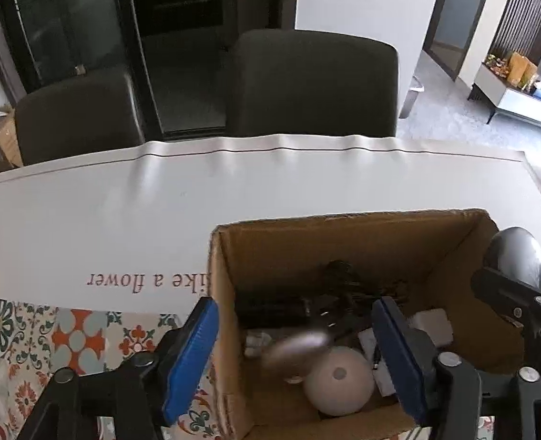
[request] the depth at the surface at (456, 134)? Answer in a sentence.
[reply] It's about 1.710 meters away.
[request] Check which of the surface at (236, 115) and the surface at (160, 67) is farther from the camera. Answer in a sentence.
[reply] The surface at (160, 67) is further away.
[request] Range to the surface at (224, 355)? Tell me briefly.
[reply] Around 0.169 meters.
[request] distance from camera to the surface at (312, 52)? Tell me briefly.
[reply] Close to 0.548 meters.
[request] The surface at (234, 162) from the surface at (456, 134), distance? Tell me briefly.
[reply] About 1.924 meters.
